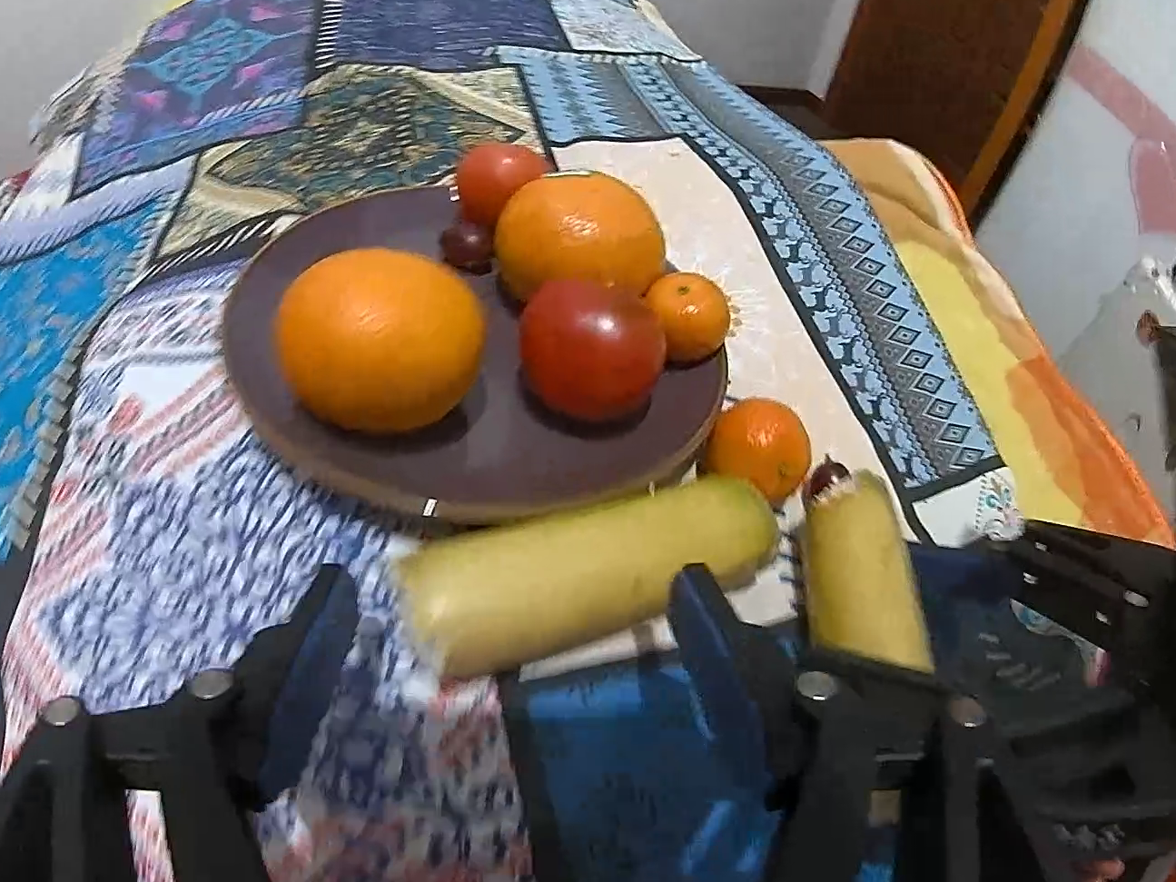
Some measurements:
Operator: Width of the tomato at 593,344 please.
Robot: The tomato at 593,344: about 4.6 cm.
Operator: Please compute the straight-line distance between the patchwork bedspread at 78,517 and the plate at 502,460.
Robot: approx 15.9 cm
Operator: Say the depth of the tomato at 593,344.
Robot: It's roughly 16.6 cm from the lens.
